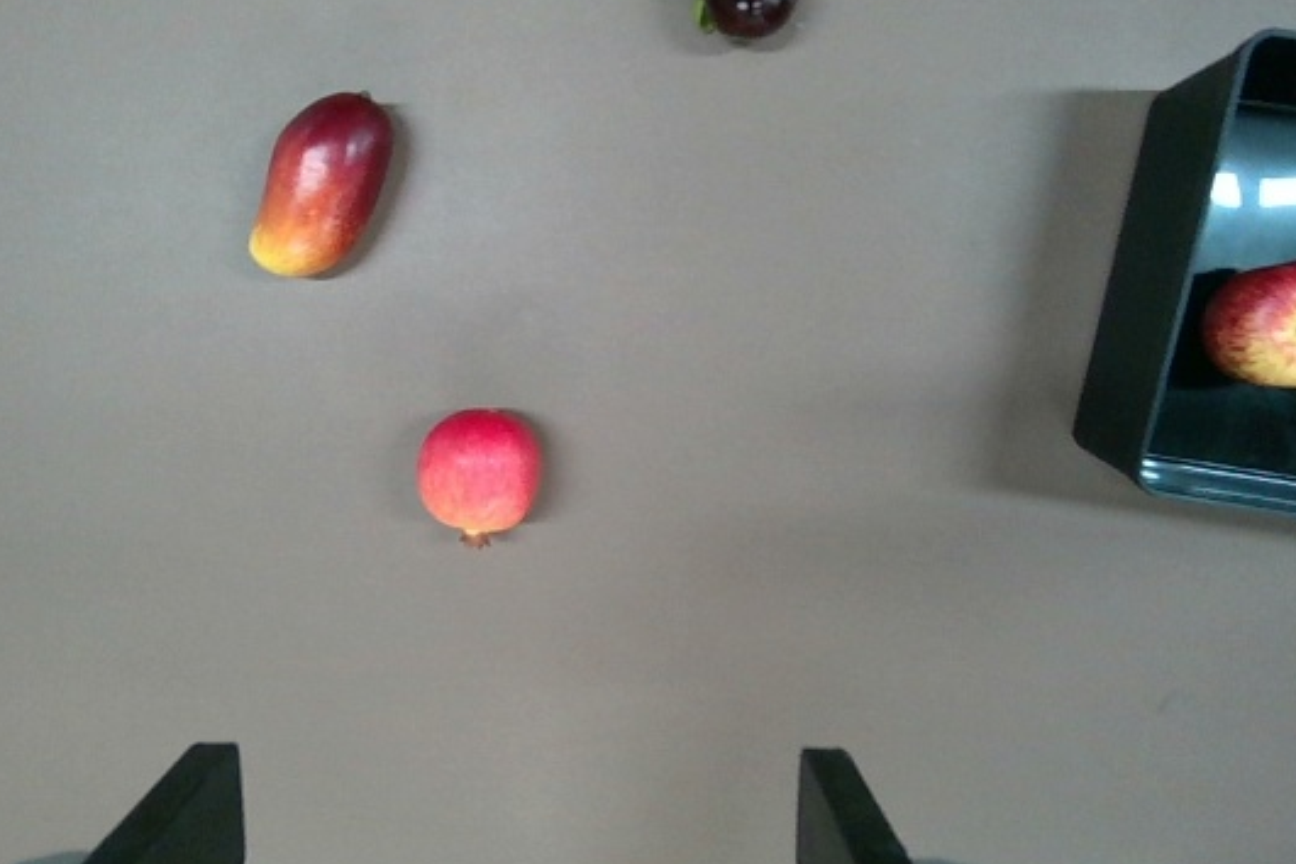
the reddish fruit @ (x=330, y=159) size along longest axis - 11 cm
est. distance the apple @ (x=1280, y=320) to the reddish fruit @ (x=330, y=159) - 55 cm
the reddish fruit @ (x=330, y=159) aperture needed - 6 cm
